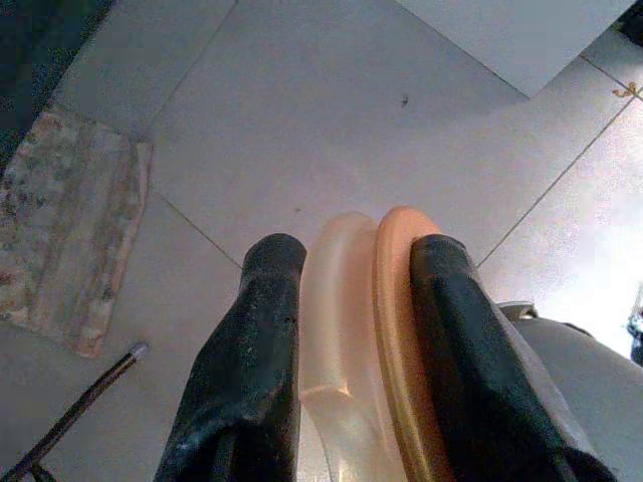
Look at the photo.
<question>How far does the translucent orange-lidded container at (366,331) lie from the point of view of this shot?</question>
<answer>0.077 metres</answer>
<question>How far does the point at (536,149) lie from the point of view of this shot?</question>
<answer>0.601 metres</answer>
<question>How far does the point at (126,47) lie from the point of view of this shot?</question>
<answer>0.777 metres</answer>
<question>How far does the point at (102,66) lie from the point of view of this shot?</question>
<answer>0.783 metres</answer>
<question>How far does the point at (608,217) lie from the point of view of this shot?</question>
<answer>0.584 metres</answer>
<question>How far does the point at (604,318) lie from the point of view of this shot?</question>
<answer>0.589 metres</answer>
